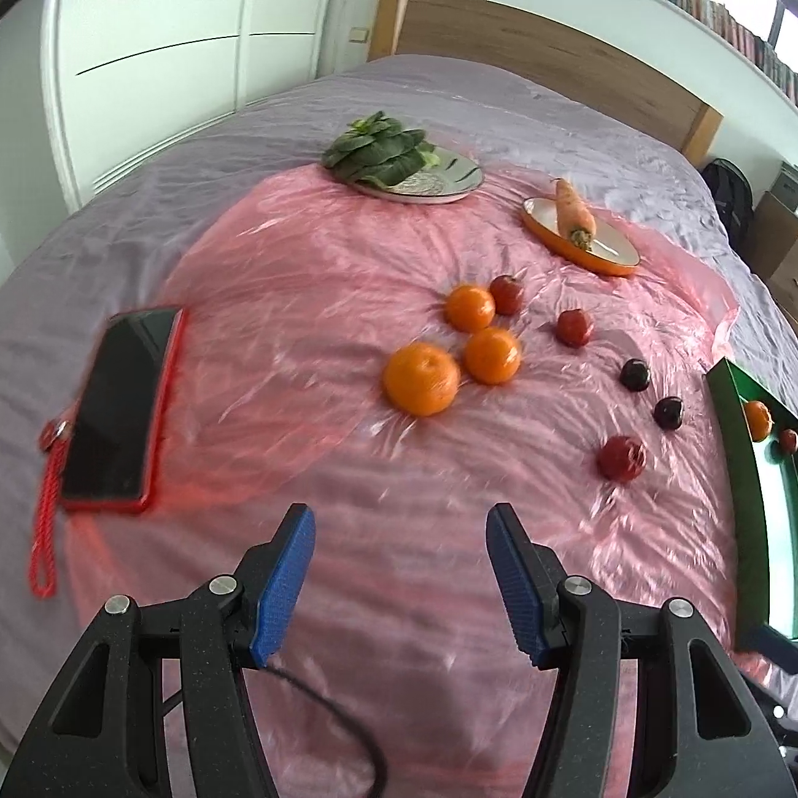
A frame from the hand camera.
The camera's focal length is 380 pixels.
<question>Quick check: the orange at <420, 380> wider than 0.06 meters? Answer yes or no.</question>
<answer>No.</answer>
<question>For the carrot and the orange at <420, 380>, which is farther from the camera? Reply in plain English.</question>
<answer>Given the carrot and the orange at <420, 380>, the farther one from the lens is the carrot.</answer>
